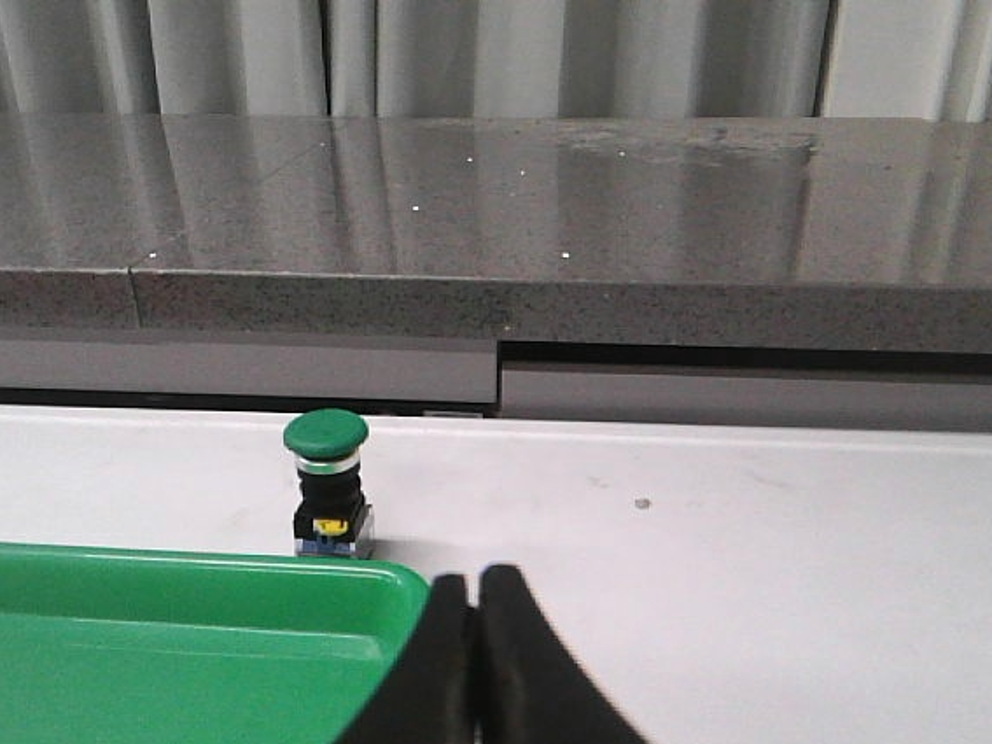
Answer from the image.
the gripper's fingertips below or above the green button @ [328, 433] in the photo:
Below
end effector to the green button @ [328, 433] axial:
258 mm
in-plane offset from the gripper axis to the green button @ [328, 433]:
Left 68 mm; down 79 mm
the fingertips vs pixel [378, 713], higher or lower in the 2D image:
Higher
